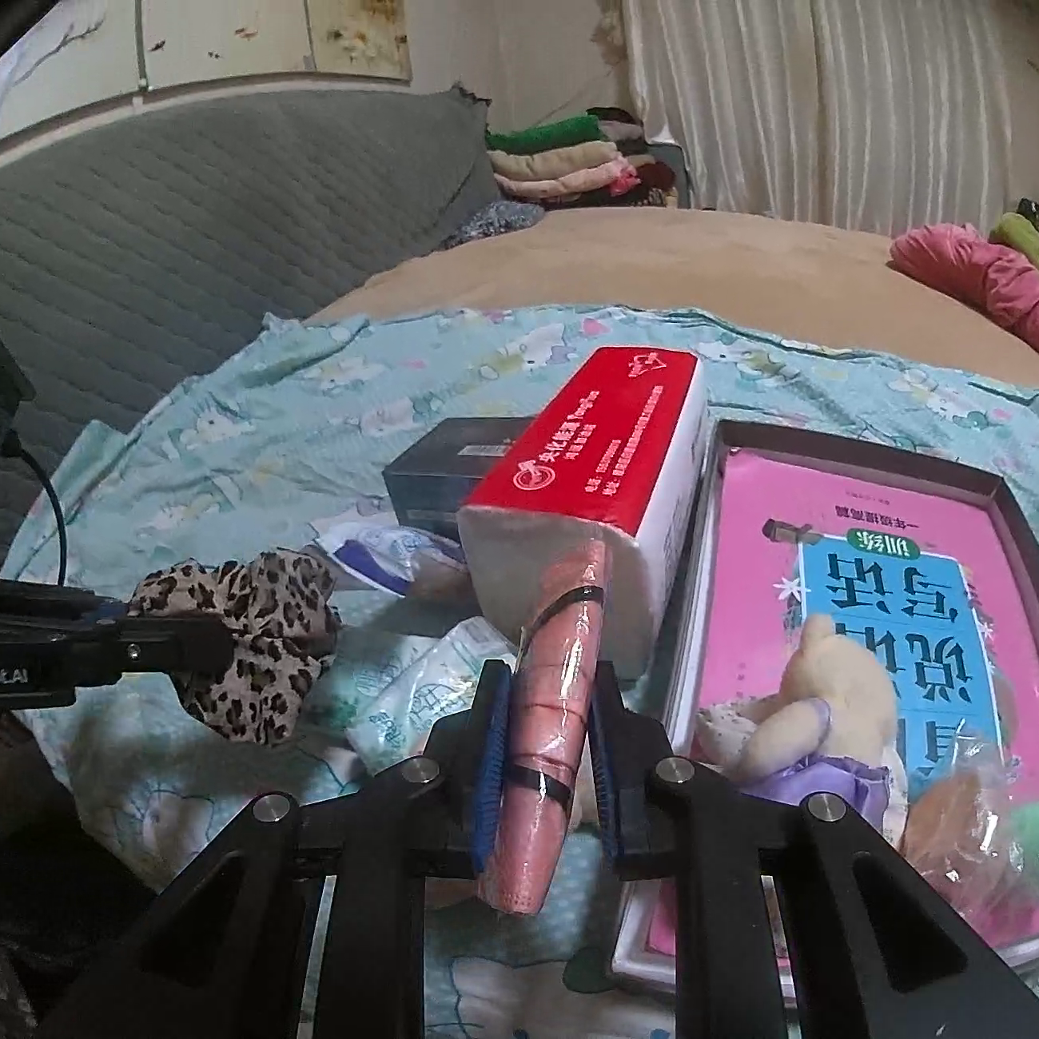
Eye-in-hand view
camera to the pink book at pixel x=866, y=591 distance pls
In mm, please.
219 mm
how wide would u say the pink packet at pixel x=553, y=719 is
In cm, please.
1.6 cm
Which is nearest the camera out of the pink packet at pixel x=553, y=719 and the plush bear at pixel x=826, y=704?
the pink packet
